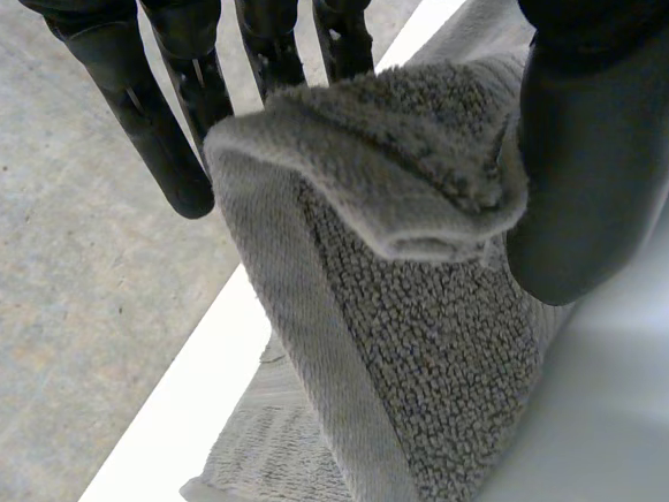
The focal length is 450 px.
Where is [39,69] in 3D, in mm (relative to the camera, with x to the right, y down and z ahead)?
(-391, -241, 595)

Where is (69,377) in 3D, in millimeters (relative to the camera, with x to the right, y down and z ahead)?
(-344, 164, 585)

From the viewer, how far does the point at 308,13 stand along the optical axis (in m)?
0.785

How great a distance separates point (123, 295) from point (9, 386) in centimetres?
16.7

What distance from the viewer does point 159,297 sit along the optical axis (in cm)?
64.2

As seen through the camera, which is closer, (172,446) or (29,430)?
(172,446)

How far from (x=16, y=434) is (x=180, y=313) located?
23.8cm

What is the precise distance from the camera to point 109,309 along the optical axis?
2.009ft

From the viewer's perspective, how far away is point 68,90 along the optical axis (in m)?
0.609

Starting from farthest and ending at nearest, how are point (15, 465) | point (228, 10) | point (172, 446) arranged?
point (228, 10)
point (15, 465)
point (172, 446)

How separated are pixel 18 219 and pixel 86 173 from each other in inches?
3.95

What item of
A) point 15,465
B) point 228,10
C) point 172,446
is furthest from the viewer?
point 228,10

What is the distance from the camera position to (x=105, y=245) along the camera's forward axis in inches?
24.22

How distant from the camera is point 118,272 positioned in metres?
0.620

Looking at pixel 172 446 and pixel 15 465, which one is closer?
pixel 172 446

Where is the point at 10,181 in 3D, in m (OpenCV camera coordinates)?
(-0.411, -0.089, 0.571)

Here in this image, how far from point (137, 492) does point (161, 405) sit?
0.131m

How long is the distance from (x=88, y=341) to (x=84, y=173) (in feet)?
0.742

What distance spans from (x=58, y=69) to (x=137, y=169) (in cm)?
16.3

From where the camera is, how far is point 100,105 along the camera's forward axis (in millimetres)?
625

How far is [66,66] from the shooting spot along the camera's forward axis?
1.999ft

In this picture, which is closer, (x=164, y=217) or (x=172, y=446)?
(x=172, y=446)

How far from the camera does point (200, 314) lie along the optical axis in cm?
66.4
